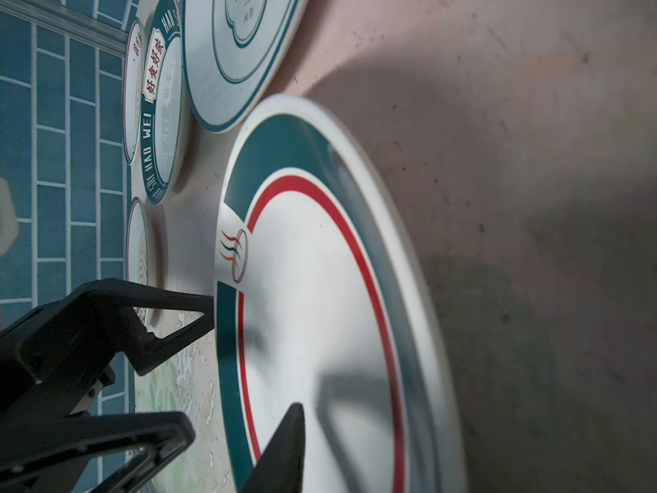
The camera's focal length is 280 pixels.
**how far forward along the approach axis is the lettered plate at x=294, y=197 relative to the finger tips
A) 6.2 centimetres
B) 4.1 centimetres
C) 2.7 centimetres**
B

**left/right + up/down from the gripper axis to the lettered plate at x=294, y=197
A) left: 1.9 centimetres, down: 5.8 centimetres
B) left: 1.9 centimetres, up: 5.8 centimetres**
B

